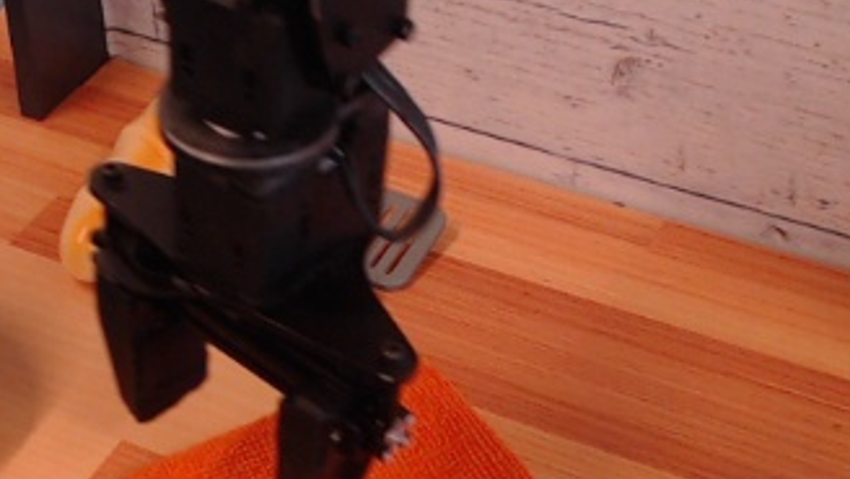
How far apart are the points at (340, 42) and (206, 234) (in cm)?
6.1
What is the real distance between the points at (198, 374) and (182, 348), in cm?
1.5
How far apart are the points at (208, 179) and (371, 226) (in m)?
0.051
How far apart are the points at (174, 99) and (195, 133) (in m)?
0.011
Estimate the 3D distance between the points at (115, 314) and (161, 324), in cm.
1.6
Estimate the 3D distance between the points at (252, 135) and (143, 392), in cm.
10.9
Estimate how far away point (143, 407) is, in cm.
42.5
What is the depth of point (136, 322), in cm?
40.2
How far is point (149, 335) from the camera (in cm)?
40.9
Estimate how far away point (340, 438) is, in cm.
37.0
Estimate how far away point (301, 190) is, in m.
0.352
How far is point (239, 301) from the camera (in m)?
0.364
